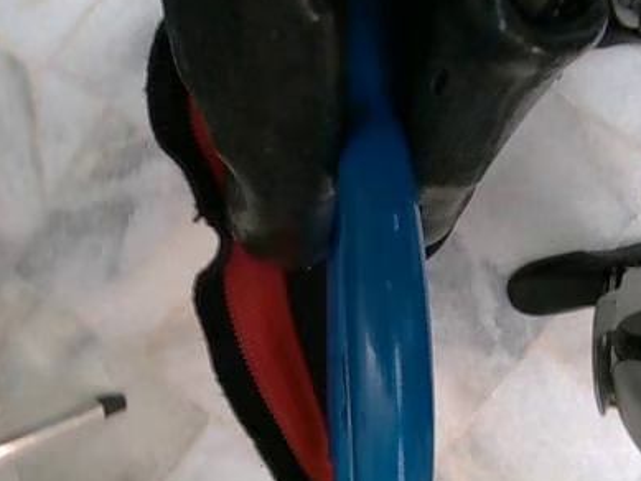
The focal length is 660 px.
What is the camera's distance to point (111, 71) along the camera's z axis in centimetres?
73.9

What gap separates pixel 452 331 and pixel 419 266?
2.172 feet

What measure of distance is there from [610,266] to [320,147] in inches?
25.79

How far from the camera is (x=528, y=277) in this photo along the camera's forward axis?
0.680m

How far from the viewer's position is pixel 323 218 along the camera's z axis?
0.240 ft

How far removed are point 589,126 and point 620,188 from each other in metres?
0.071

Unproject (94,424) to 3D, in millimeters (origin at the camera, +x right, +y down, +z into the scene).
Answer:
(-283, 231, 807)

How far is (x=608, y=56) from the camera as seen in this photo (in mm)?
649

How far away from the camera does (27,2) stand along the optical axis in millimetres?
739

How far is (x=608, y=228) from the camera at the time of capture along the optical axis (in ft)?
2.223

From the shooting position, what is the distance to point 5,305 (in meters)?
0.796

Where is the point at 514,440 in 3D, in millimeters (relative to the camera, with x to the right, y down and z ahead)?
(218, 225, 726)

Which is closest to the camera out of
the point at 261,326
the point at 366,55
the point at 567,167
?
the point at 366,55

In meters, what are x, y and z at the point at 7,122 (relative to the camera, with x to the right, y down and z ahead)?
(-0.359, -0.134, 0.761)

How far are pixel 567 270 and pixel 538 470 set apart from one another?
0.239 meters

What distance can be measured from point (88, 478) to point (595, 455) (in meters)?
0.618

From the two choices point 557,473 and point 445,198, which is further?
point 557,473

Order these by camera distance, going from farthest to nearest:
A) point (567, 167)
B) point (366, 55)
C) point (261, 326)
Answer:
point (567, 167) → point (261, 326) → point (366, 55)

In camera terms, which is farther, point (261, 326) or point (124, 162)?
point (124, 162)

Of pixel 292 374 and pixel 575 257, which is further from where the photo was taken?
pixel 575 257

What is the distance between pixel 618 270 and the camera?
64.3cm

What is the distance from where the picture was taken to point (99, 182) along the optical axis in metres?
0.759

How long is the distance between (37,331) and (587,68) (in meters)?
0.682
